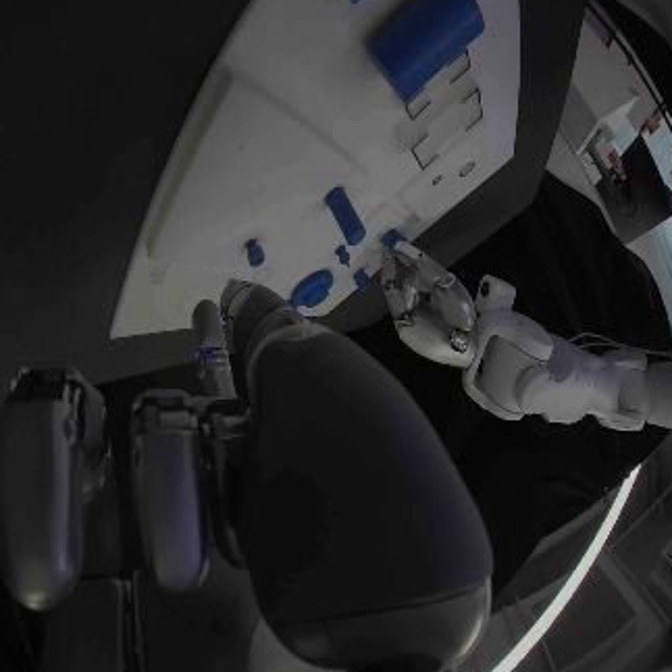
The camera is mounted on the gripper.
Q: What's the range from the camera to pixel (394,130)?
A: Roughly 8.2 inches.
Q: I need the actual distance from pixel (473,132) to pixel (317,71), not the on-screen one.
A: Roughly 7.6 inches.
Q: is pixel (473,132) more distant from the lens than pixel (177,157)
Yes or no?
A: Yes.
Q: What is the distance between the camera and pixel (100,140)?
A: Roughly 3.8 inches.
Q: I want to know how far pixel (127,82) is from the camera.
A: Roughly 3.4 inches.
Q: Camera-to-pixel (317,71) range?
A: Roughly 5.4 inches.
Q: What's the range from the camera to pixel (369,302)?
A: Roughly 26.1 inches.
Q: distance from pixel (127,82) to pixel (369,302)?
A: Roughly 23.6 inches.
